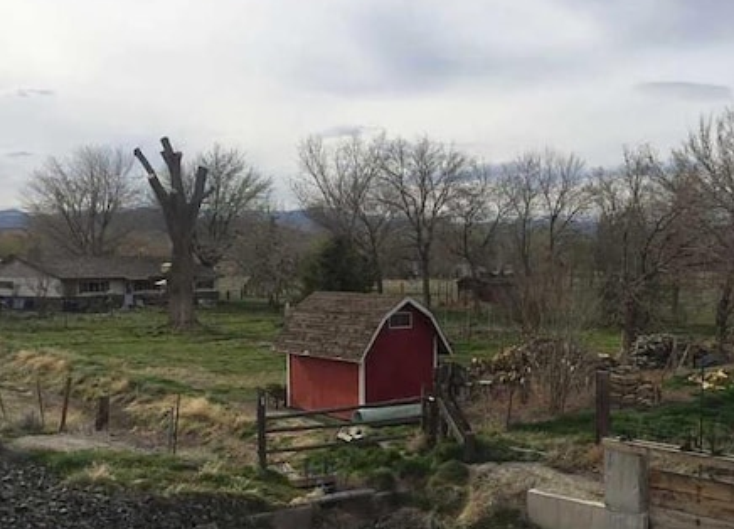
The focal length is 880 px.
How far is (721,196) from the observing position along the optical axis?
1189 inches

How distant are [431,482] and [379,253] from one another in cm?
4025

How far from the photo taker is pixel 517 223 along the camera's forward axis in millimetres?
53580

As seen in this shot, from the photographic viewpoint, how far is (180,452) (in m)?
16.7

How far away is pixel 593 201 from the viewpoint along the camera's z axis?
4963 cm

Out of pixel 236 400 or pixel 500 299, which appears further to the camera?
pixel 500 299

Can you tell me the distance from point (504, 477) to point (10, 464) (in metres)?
7.86

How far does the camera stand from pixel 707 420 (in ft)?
56.4

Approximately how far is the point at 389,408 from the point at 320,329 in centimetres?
385

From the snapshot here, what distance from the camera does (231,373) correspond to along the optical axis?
2667 cm

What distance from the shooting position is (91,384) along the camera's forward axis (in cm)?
2408

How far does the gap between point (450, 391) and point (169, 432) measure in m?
6.39

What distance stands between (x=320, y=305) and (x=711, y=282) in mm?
14014

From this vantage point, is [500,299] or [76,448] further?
[500,299]

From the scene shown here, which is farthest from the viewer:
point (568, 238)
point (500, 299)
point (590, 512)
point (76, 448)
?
point (568, 238)

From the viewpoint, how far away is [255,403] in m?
21.0

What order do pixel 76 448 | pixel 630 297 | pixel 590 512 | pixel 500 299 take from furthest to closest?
pixel 500 299 > pixel 630 297 > pixel 76 448 > pixel 590 512

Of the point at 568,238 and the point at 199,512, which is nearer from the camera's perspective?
the point at 199,512

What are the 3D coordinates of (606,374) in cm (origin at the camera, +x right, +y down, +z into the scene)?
(420, 193, 1517)

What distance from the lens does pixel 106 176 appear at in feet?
267

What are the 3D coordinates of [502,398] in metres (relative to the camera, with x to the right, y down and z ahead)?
(2.90, 2.86, 18.66)

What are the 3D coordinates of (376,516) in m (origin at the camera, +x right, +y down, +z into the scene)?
(0.14, 3.80, 13.18)

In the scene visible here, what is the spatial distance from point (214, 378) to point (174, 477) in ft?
39.2
